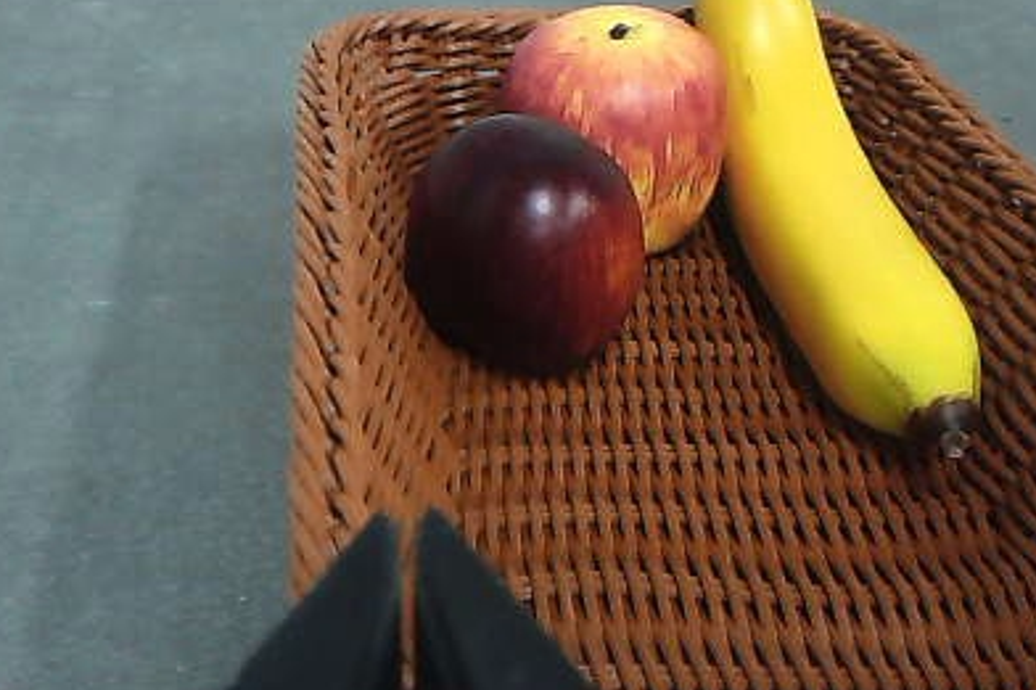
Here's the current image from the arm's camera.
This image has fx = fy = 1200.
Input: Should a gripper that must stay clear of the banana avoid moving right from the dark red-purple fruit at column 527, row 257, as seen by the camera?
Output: Yes.
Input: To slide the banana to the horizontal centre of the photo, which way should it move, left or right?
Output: Left.
